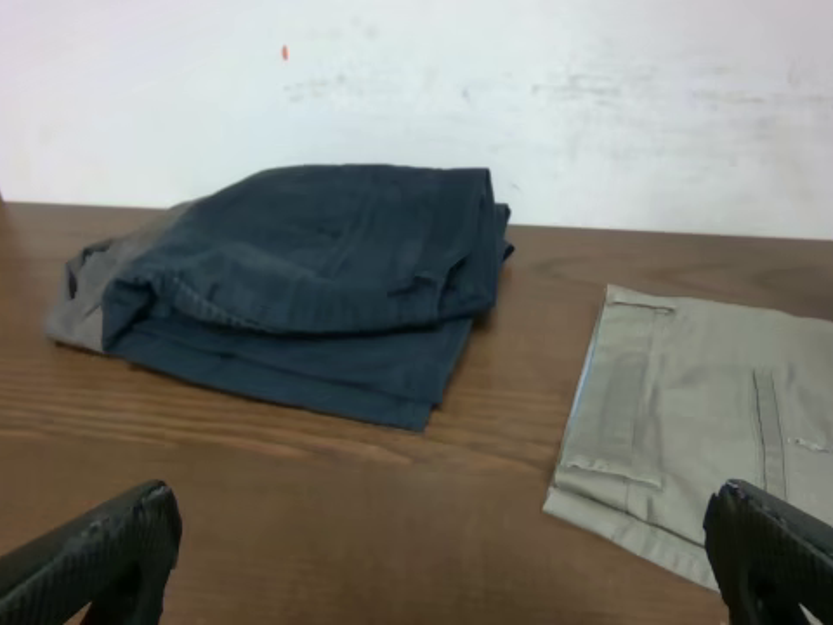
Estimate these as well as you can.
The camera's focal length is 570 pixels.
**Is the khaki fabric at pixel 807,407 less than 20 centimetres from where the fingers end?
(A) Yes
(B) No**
B

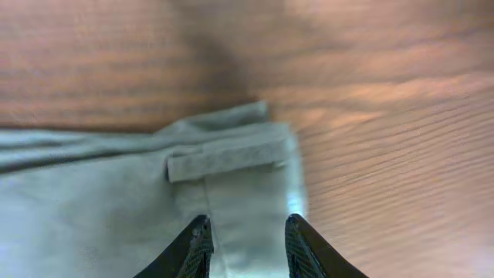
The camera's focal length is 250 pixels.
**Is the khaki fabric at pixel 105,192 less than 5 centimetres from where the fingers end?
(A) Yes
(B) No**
B

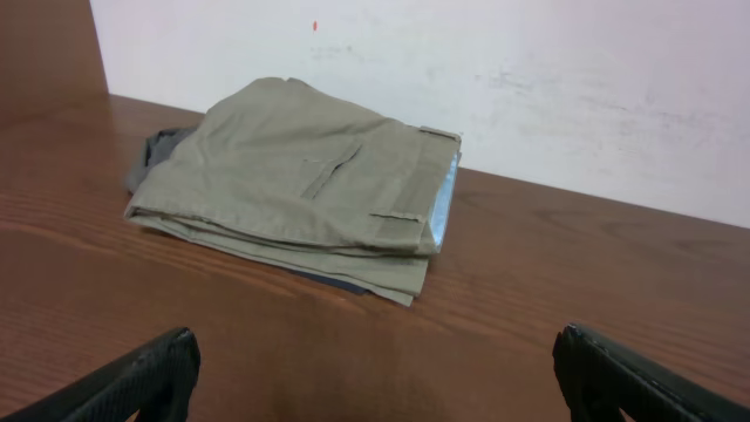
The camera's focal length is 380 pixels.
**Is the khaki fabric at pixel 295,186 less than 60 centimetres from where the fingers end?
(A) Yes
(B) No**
A

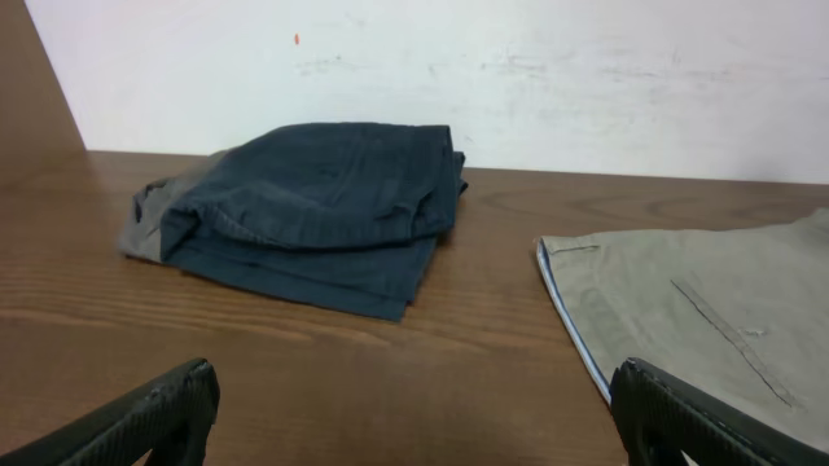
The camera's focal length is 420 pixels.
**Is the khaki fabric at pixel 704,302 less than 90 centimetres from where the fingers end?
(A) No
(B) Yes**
B

